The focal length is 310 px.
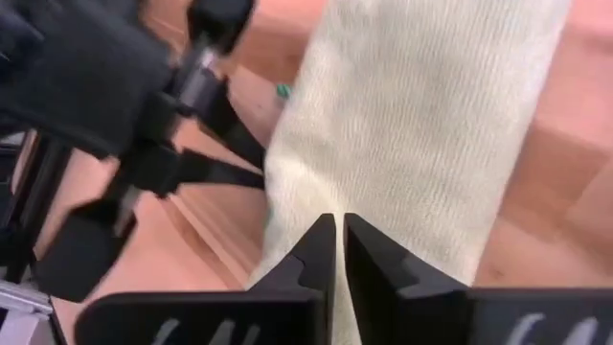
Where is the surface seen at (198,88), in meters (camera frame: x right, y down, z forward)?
(-0.056, -0.042, 0.154)

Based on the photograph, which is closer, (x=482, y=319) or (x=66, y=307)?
(x=482, y=319)

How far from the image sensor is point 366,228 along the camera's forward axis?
0.091 m

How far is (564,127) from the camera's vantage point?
0.446ft

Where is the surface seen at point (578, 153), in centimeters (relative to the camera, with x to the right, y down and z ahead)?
(11.5, -0.8, 13.2)

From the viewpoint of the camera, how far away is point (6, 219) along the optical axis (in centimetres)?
42.4

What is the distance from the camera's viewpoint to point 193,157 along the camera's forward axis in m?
0.168

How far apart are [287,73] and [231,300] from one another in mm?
206

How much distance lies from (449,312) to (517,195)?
5.06 inches

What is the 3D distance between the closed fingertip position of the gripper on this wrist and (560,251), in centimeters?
9.9

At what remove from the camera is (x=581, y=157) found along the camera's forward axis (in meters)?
0.132

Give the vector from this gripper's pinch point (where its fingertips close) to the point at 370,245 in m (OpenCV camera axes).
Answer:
(0.004, 0.000, -0.030)

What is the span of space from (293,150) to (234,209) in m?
0.080

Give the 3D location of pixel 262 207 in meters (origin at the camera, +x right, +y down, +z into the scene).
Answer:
(-0.035, 0.024, 0.220)

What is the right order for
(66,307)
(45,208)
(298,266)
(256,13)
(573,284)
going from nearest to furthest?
(298,266) → (573,284) → (256,13) → (66,307) → (45,208)

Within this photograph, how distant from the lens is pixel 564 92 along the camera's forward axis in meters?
0.138

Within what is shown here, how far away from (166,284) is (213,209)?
84 mm

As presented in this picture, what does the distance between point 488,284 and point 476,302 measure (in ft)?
0.430

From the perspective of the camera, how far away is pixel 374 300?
0.070 meters

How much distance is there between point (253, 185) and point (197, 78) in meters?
0.073

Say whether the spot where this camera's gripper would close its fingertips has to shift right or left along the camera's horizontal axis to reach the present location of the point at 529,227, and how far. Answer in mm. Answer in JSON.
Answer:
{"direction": "right", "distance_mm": 87}

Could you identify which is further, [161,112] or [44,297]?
[44,297]

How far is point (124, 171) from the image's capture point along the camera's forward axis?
14.6cm

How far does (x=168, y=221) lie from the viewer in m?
0.274

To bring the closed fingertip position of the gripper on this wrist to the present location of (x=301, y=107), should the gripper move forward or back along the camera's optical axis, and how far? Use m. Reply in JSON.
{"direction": "forward", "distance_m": 0.073}

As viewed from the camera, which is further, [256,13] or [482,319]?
[256,13]

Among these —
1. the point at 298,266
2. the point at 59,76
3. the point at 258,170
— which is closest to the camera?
the point at 298,266
